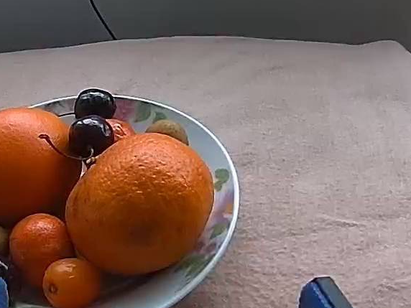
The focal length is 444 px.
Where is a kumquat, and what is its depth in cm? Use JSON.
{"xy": [72, 283], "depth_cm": 18.9}
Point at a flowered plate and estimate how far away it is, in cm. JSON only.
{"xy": [182, 285], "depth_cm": 19.0}
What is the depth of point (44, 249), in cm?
20.4
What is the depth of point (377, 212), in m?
0.248
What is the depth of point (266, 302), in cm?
21.0
